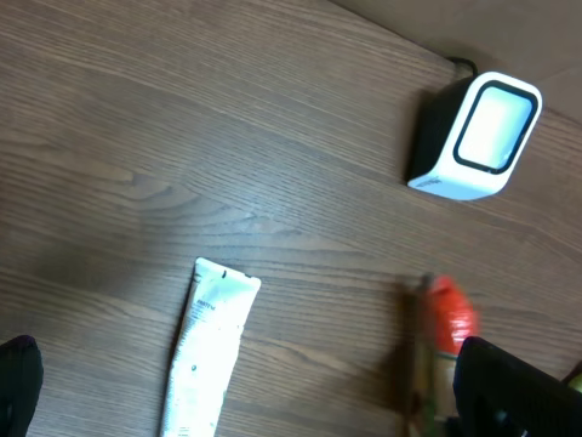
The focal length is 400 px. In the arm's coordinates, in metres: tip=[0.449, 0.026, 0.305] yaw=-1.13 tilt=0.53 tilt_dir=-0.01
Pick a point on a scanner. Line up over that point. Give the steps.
Scanner: pixel (477, 134)
Where the gripper would land: (164, 258)
Offset right in the picture ≈ 0.301 m
Offset up in the picture ≈ 0.129 m
Picture right, in the arm's axes = (cos(yaw), sin(yaw)) = (cos(-1.13), sin(-1.13)) = (0.427, -0.904)
Picture up, in the arm's axes = (-sin(yaw), cos(yaw)) = (0.904, 0.427)
Move = offset right × picture right + offset up × picture up = 0.301 × (0.427, -0.904) + 0.129 × (0.904, 0.427) = (0.245, -0.217) m
New position = tip + move = (0.449, 0.026) + (0.245, -0.217) = (0.694, -0.191) m
Distance to move = √(0.245² + (-0.217)²) = 0.327 m
Lined up to begin with (within 0.02 m)? 0.327 ≥ 0.02, so no
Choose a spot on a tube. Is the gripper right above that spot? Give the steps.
Tube: pixel (210, 346)
Where the gripper would land: (164, 258)
Offset right in the picture ≈ 0.043 m
Offset up in the picture ≈ -0.081 m
Picture right, in the arm's axes = (cos(yaw), sin(yaw)) = (cos(-1.13), sin(-1.13)) = (0.427, -0.904)
Picture up, in the arm's axes = (-sin(yaw), cos(yaw)) = (0.904, 0.427)
Move = offset right × picture right + offset up × picture up = 0.043 × (0.427, -0.904) + (-0.081) × (0.904, 0.427) = (-0.055, -0.073) m
New position = tip + move = (0.449, 0.026) + (-0.055, -0.073) = (0.394, -0.047) m
Distance to move = √((-0.055)² + (-0.073)²) = 0.091 m
Lined up (within 0.02 m)? 0.091 ≥ 0.02, so no
